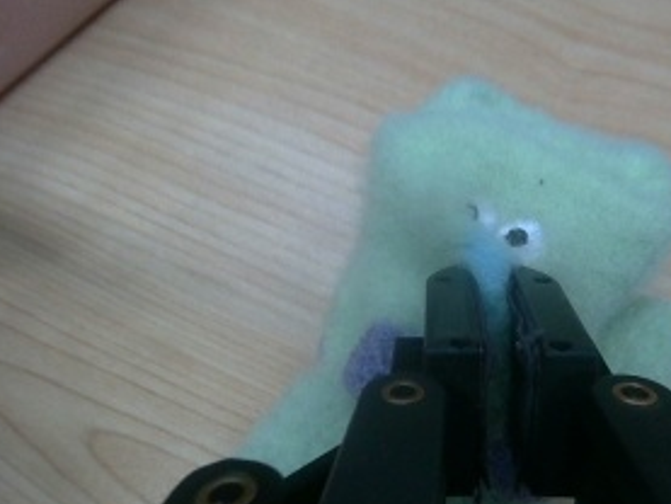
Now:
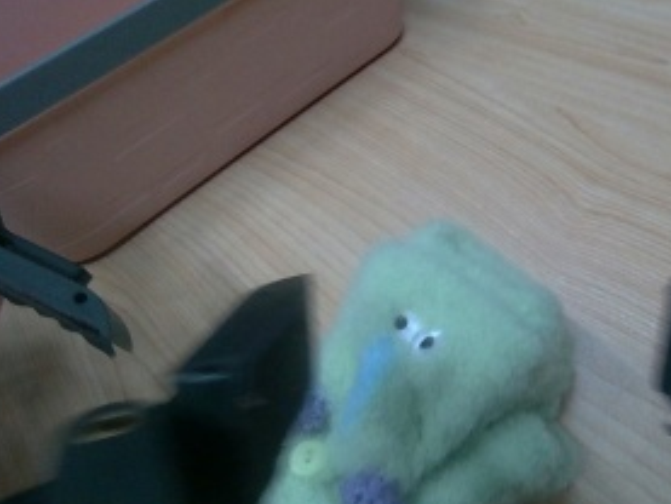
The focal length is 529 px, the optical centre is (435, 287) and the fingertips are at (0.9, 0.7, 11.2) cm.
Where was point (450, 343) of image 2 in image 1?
[555, 233]
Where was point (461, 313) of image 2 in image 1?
[558, 191]
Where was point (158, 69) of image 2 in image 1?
out of view
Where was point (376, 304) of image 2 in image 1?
[438, 191]
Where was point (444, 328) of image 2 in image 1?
[539, 214]
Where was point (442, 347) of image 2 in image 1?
[544, 241]
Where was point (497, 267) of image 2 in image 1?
[567, 126]
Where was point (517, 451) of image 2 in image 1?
[652, 342]
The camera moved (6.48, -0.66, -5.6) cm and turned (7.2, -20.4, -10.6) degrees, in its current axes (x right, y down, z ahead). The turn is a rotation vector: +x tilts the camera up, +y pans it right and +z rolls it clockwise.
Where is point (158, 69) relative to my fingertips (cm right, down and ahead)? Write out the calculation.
Same point in image 1: out of view, so can't triangulate
Depth by eye: about 23.4 cm
Right of the camera: about -12.4 cm
Down from the camera: about -9.8 cm
From the fingertips = (right, down, depth) - fingertips = (-12.4, -9.8, 23.4) - (0.9, 0.7, 11.2) = (-13.3, -10.5, 12.2) cm
Between the fingers? no
